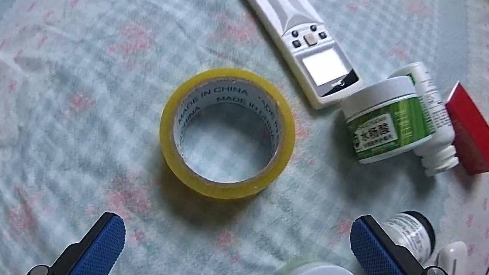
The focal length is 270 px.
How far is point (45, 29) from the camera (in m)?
0.23
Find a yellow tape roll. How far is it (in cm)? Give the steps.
Position in the image: (244, 88)
Opposite edges: (159, 133), (294, 133)
Span in the image = 294 - 159 = 135 px
Real span ~ 9.4 cm
Depth = focal length * real span / span in the image = 270 * 9.4 / 135 = 18.8 cm
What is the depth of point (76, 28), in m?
0.23
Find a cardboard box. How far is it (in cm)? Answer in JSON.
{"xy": [460, 110], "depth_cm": 21.1}
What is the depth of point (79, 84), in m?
0.22
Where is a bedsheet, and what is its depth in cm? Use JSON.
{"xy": [43, 65], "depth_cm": 22.0}
